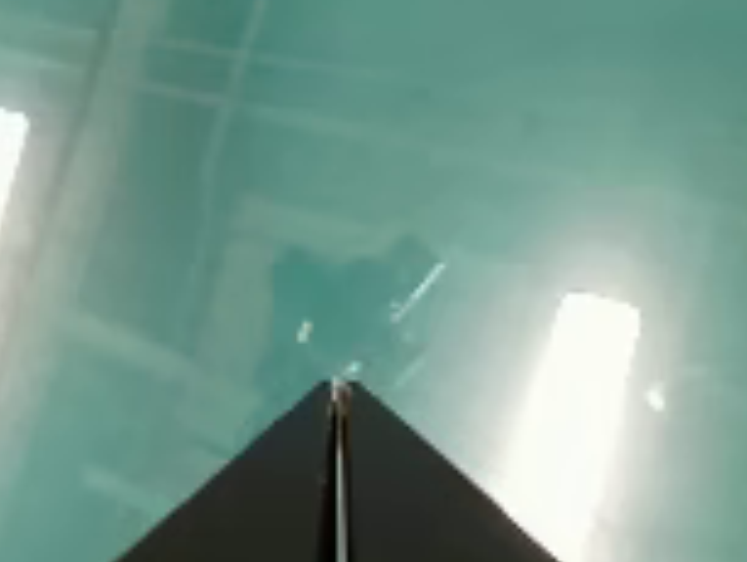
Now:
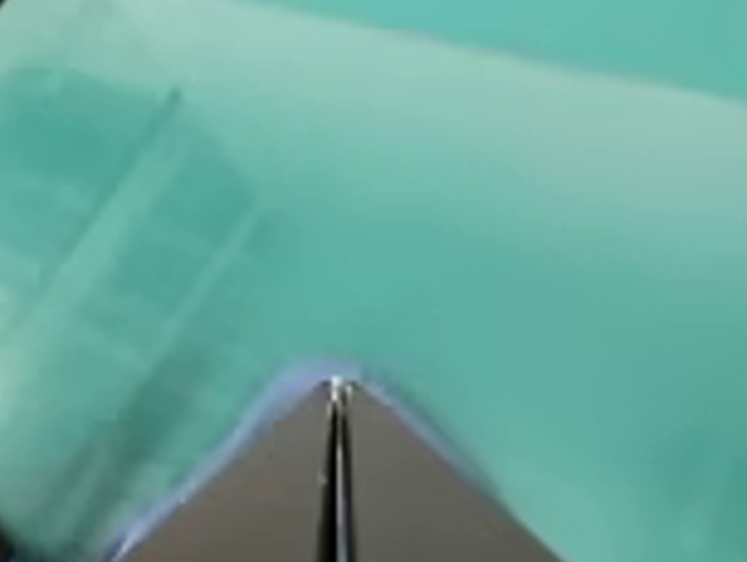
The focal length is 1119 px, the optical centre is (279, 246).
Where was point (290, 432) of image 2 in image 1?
on the gripper
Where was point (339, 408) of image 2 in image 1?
on the gripper
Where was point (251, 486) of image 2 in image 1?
on the gripper
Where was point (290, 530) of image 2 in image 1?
on the gripper
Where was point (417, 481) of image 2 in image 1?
on the gripper
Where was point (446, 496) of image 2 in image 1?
on the gripper
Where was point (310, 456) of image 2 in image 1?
on the gripper
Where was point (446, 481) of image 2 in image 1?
on the gripper
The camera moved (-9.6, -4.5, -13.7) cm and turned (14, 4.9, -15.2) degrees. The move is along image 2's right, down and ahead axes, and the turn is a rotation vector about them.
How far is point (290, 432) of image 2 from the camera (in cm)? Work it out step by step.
Same point in image 1: it moves with the camera, so can't triangulate
Depth ≈ 14.6 cm
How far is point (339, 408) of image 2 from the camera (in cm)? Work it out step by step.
Same point in image 1: it moves with the camera, so can't triangulate
Depth ≈ 15.7 cm
